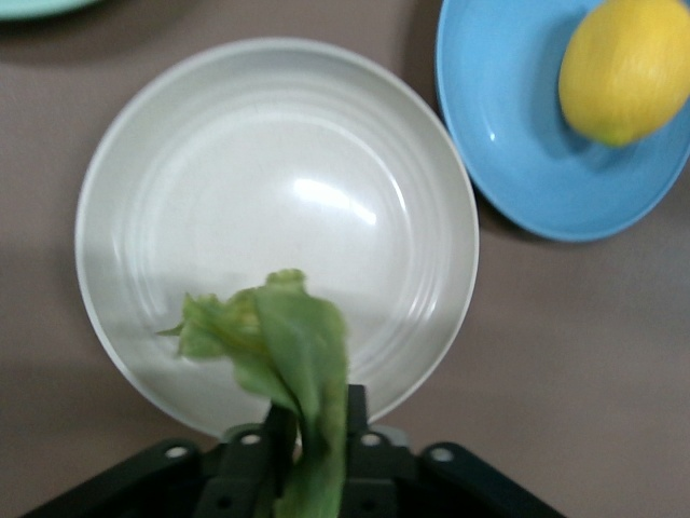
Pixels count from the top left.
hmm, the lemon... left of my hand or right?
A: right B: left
A

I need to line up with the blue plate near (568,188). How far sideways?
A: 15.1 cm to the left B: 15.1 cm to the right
B

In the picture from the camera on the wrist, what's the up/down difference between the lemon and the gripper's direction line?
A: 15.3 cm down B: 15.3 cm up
B

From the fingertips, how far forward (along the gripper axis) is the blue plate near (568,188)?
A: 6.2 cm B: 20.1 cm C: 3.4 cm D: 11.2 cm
D

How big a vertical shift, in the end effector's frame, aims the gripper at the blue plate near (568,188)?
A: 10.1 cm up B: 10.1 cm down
A

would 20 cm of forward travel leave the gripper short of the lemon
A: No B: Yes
A

